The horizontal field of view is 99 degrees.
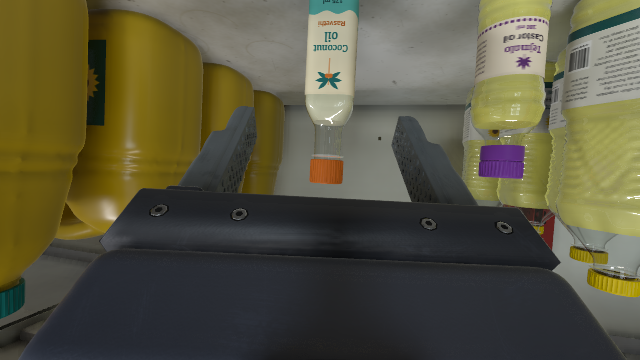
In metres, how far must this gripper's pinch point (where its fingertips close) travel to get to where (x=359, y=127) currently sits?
0.525

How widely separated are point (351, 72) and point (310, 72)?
3.4 cm

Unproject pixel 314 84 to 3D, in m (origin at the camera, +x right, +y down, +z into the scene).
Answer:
(-0.005, -0.079, 0.228)

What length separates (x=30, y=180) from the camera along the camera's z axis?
213mm

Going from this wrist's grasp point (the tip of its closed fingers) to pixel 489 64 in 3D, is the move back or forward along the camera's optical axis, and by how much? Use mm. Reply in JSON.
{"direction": "forward", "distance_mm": 35}

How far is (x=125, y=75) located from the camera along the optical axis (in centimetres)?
28.4

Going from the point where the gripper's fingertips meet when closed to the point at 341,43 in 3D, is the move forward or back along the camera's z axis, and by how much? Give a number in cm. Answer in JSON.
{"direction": "forward", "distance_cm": 6.3}

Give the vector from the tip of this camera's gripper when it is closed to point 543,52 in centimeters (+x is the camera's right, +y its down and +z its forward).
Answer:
(14.8, -5.5, 2.6)

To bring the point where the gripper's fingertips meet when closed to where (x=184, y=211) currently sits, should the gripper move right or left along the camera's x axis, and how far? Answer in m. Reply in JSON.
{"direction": "left", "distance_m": 0.039}

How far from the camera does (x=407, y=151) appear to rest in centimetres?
13.6

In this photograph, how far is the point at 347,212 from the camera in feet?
0.247

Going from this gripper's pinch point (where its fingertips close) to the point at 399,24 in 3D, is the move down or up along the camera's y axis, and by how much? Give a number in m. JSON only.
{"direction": "up", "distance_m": 0.135}

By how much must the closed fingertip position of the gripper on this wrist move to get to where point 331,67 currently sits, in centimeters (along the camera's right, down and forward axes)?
(0.6, -6.1, 6.5)

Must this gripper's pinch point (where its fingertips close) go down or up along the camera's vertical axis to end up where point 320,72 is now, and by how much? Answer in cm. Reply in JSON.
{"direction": "up", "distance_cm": 5.8}

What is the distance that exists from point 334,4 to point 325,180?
144 millimetres

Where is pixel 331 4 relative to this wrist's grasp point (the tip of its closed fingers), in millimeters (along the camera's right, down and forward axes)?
(6, -112, 63)

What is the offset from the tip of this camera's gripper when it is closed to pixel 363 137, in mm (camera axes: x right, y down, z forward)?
(102, -72, 506)

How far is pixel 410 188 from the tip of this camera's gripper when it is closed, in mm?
61

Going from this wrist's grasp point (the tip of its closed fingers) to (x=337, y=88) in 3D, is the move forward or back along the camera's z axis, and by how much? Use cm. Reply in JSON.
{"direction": "forward", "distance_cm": 6.5}
